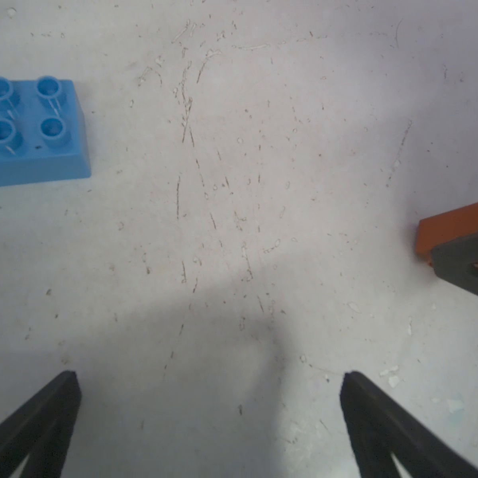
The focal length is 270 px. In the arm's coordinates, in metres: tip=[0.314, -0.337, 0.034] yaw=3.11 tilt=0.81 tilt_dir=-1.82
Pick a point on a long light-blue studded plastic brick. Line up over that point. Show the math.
Long light-blue studded plastic brick: pixel (3, 128)
Going straight down, the gripper lands at: (205, 380)
Offset right in the picture ≈ -0.078 m
Offset up in the picture ≈ 0.082 m
Picture right, in the arm's axes = (cos(yaw), sin(yaw)) = (cos(3.11), sin(3.11)) = (-1.000, 0.032)
Picture up, in the arm's axes = (-sin(yaw), cos(yaw)) = (-0.032, -1.000)
Move = offset right × picture right + offset up × picture up = -0.078 × (-1.000, 0.032) + 0.082 × (-0.032, -1.000) = (0.075, -0.084) m
New position = tip + move = (0.314, -0.337) + (0.075, -0.084) = (0.389, -0.421) m
Distance to move = √(0.075² + (-0.084)²) = 0.113 m
Already lined up (within 0.02 m)? 0.113 ≥ 0.02, so no
